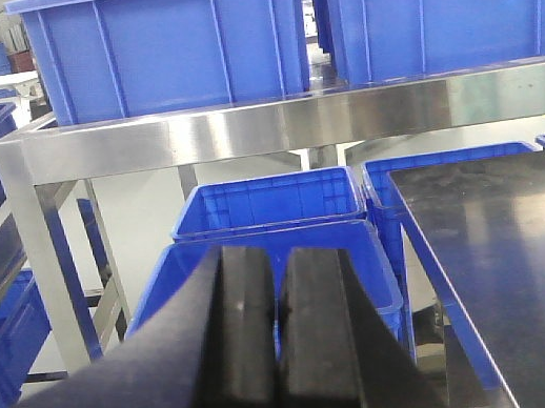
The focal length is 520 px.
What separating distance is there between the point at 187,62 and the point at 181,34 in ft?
0.110

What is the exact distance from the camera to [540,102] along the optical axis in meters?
0.571

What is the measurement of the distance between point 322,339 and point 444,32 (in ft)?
1.975

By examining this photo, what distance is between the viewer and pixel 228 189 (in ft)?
4.467

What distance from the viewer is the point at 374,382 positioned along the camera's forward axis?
77mm

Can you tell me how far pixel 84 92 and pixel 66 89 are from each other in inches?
0.85

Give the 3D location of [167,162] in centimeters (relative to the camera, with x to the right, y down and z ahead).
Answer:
(-12.3, -4.9, 60.8)

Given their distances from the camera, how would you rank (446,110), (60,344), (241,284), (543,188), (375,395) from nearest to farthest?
(375,395) < (241,284) < (543,188) < (446,110) < (60,344)

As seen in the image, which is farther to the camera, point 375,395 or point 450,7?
point 450,7

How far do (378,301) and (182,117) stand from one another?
511 millimetres

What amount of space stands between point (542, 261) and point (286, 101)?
302 millimetres

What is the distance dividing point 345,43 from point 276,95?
10.3cm

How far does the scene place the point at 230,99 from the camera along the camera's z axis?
0.619 metres

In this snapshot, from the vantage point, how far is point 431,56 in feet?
2.034

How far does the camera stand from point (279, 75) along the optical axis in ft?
1.996

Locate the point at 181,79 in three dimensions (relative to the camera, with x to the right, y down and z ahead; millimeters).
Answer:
(-110, -151, 620)

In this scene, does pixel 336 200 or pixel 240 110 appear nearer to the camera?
pixel 240 110

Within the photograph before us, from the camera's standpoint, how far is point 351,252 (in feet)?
3.564

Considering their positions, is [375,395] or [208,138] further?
[208,138]

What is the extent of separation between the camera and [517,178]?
1.774 feet

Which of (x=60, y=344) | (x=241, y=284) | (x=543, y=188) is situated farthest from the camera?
(x=60, y=344)

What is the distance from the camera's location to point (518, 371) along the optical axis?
0.306 metres

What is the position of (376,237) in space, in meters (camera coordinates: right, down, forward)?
(0.198, 0.063, 1.004)
